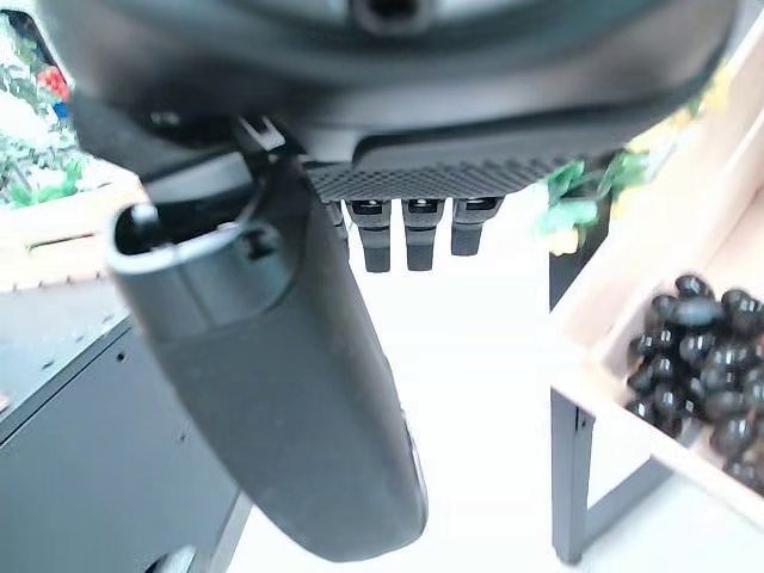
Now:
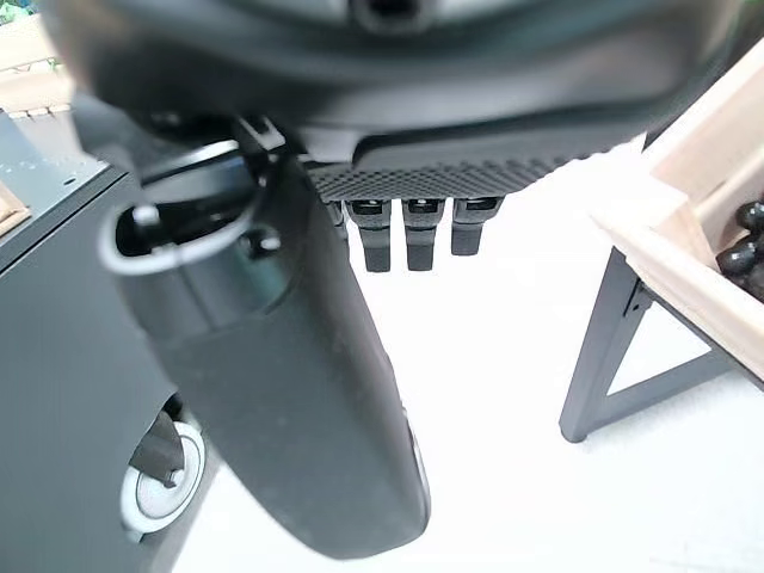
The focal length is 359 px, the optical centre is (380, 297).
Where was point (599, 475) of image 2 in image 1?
out of view
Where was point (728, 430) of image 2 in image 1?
[697, 528]
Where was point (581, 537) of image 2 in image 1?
out of view
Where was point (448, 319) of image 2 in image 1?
[425, 448]
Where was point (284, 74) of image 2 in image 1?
on the gripper
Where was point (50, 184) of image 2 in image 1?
[42, 364]
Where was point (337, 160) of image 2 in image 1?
on the gripper
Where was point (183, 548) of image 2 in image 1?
out of view
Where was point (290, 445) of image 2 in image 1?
on the gripper
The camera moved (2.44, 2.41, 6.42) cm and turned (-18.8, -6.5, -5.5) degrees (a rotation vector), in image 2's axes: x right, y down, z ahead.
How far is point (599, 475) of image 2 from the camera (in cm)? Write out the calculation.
Same point in image 1: out of view, so can't triangulate
Depth: about 44.1 cm
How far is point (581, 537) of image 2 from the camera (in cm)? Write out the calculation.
Same point in image 1: out of view, so can't triangulate
Depth: about 40.4 cm
